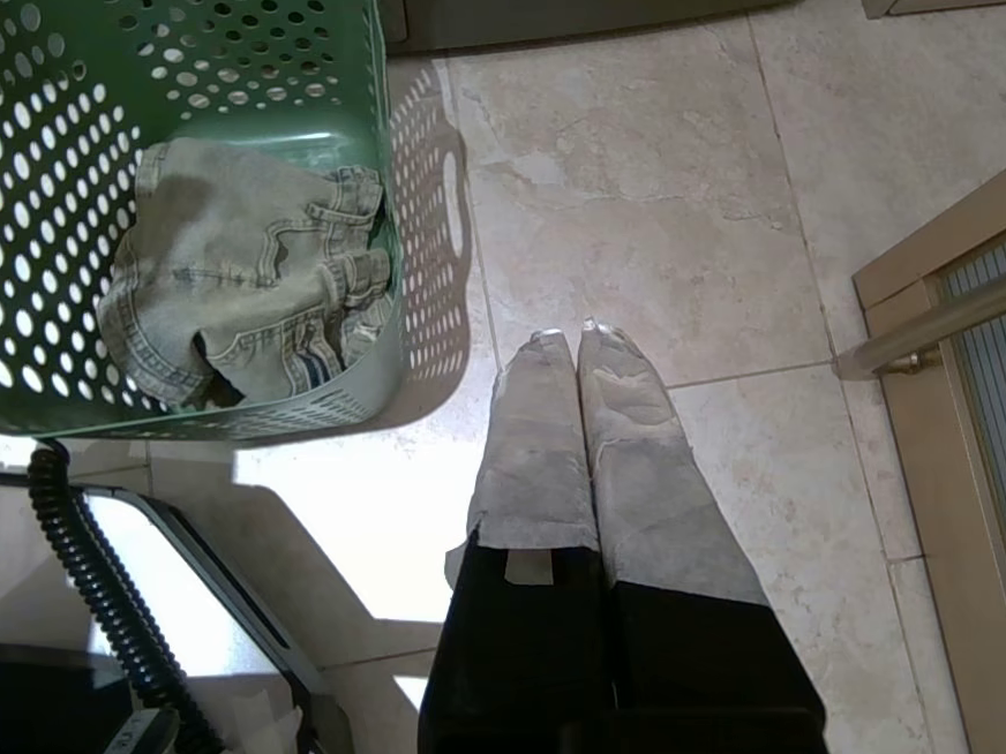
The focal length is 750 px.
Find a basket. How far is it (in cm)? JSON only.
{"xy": [2, 250], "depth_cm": 47.0}
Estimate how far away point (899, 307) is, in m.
0.68
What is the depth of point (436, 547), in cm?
67.7
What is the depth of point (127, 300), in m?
0.53
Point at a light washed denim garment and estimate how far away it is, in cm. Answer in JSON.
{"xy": [245, 276], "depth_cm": 60.2}
